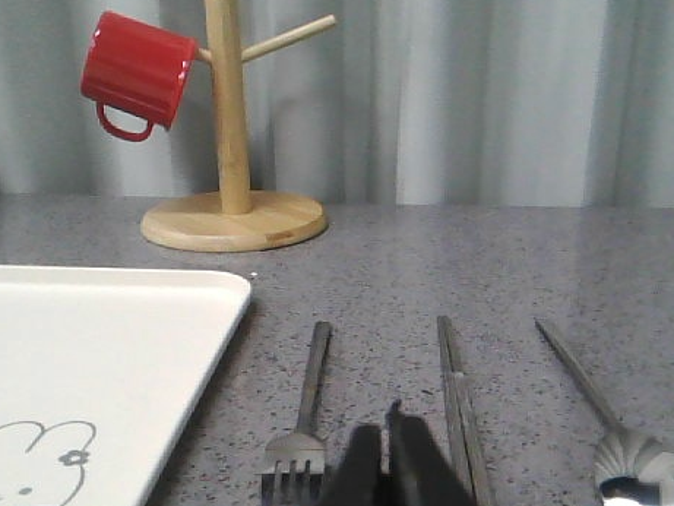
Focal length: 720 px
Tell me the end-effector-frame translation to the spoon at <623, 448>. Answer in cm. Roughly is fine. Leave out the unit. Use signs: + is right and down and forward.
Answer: [10, 10, 16]
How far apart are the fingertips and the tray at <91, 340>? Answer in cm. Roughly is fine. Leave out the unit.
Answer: 32
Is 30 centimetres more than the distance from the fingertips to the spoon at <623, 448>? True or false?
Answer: true
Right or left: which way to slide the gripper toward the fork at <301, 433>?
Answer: left
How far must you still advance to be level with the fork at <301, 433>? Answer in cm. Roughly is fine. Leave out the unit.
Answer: 16
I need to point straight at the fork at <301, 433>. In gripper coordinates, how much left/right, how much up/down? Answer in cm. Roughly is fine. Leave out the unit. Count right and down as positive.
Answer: [-4, 10]
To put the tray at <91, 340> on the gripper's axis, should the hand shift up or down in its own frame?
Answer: down
